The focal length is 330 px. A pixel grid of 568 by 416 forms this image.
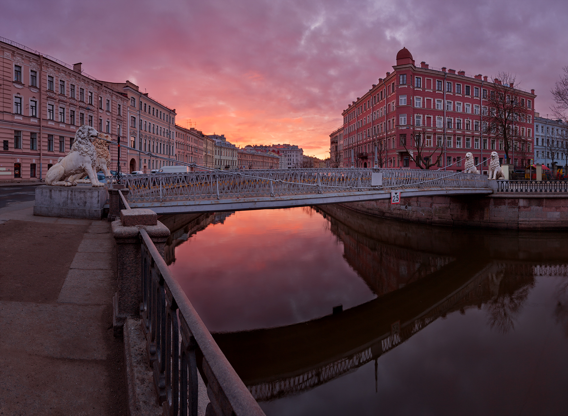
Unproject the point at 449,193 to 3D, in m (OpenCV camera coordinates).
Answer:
(9.74, -0.84, 19.55)

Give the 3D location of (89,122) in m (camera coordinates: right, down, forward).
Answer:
(-20.36, -8.91, 34.72)

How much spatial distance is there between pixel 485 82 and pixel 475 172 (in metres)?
29.2

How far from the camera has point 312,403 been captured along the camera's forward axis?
6.67 metres

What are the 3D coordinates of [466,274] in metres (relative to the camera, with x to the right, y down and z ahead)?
(8.05, 2.91, 14.61)

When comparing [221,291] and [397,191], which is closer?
[221,291]

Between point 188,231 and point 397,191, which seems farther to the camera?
point 188,231

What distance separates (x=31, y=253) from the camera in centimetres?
530

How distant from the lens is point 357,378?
7.46 m

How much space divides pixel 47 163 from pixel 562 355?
115 feet

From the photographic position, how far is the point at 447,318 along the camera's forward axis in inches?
410

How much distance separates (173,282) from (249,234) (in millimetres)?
21948

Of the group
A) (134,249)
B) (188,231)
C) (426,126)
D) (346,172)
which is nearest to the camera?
(134,249)

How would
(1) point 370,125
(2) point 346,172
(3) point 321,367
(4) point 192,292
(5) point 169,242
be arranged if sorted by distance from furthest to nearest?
1. (1) point 370,125
2. (5) point 169,242
3. (2) point 346,172
4. (4) point 192,292
5. (3) point 321,367

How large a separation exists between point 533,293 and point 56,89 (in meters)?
37.3

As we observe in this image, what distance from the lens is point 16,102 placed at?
26.5 m

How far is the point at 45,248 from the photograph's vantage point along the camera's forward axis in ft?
18.6

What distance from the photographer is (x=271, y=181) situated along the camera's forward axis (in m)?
11.9

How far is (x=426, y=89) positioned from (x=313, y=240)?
28994 millimetres

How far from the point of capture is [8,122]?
25734 millimetres

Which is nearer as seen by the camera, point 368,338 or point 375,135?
point 368,338

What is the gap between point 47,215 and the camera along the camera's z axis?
30.6 feet

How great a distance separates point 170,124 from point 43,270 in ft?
188
